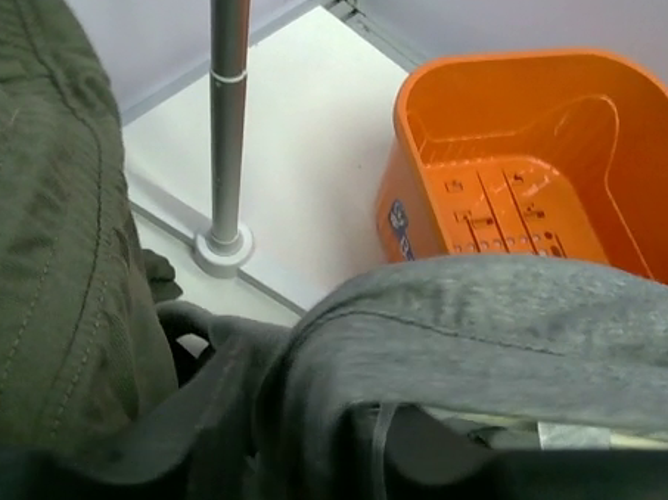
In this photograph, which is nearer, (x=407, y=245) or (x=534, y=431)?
(x=534, y=431)

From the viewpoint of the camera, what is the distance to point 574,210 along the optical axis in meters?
0.659

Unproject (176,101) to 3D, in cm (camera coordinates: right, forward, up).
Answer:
(-18.3, 66.2, 17.2)

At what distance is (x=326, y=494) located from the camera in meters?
0.100

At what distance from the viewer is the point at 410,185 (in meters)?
0.481

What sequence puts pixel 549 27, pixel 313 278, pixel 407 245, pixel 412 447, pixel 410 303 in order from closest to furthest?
pixel 412 447, pixel 410 303, pixel 407 245, pixel 313 278, pixel 549 27

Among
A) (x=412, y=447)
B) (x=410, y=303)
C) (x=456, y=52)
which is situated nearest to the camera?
(x=412, y=447)

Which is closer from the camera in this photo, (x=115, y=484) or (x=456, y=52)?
(x=115, y=484)

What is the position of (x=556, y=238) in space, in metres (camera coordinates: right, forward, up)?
(0.241, 0.639, 0.012)

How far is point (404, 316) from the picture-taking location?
5.25 inches

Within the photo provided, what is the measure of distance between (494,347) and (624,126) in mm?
549

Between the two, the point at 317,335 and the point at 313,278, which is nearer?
the point at 317,335

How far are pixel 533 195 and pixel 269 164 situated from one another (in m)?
0.297

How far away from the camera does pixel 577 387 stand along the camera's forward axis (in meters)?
0.123

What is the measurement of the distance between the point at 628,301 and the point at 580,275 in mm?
13

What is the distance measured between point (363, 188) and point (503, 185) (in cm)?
15.6

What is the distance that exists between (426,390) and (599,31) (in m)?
0.648

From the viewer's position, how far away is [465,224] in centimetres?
62.5

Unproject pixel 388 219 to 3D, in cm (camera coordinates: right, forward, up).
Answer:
(5.2, 55.9, 2.9)

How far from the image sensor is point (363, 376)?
108 millimetres

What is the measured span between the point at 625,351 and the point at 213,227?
1.399ft

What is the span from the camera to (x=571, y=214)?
65.6 cm

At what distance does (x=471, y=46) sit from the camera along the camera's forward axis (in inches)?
30.01
